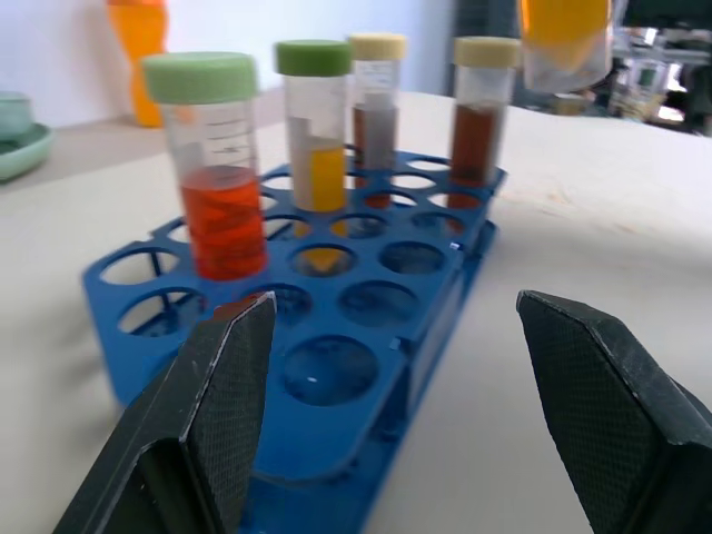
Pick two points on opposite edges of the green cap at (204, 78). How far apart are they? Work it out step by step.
Physical size ≈ 3.2 cm
Edge pixels: (145, 78), (256, 78)
Apparent size = 256 − 145 = 111 px
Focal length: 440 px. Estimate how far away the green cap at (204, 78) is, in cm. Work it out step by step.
Distance = focal length × physical size ÷ apparent size = 440 × 3.2 ÷ 111 = 12.7 cm
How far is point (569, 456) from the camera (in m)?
0.079
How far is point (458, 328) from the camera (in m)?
0.209
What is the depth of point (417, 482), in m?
0.140
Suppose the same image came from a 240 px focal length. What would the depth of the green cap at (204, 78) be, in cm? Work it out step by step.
Distance = focal length × physical size ÷ apparent size = 240 × 3.2 ÷ 111 = 6.9 cm
